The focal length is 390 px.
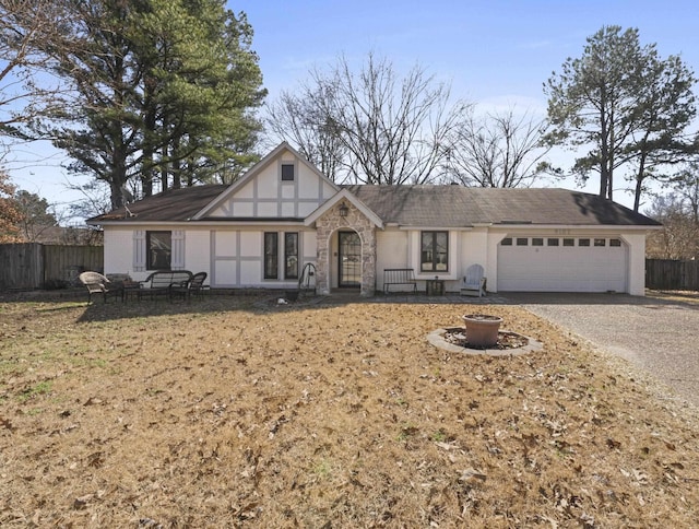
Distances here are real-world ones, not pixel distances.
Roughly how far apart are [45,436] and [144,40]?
1896cm

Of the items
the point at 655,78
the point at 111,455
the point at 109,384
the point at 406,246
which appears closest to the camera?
the point at 111,455

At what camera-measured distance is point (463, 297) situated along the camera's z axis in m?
13.9

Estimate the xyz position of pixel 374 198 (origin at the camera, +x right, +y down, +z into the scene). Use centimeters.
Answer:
(110, -295, 1733)

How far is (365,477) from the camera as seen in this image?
3.15 meters

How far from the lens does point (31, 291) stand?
1602cm

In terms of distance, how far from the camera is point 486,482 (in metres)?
3.06

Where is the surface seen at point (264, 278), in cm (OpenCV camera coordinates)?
(-333, 54, 1527)

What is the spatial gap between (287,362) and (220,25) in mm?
23150

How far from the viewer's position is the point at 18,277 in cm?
1638

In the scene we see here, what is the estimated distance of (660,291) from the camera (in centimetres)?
1862

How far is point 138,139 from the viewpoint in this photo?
19875 mm

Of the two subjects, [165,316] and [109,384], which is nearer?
[109,384]

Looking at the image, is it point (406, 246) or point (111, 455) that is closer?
point (111, 455)

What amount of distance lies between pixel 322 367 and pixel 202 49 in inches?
729

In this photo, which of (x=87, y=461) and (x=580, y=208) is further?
(x=580, y=208)

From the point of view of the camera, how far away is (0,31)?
839cm

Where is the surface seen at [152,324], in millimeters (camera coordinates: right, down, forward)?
(-4677, 1412, 9203)

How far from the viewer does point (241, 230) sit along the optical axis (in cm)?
1517

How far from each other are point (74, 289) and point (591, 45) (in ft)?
94.7

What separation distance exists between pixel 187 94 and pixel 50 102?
29.9 feet

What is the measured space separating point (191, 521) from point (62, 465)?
1.51 meters

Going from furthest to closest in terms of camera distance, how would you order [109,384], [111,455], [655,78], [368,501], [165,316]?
[655,78]
[165,316]
[109,384]
[111,455]
[368,501]
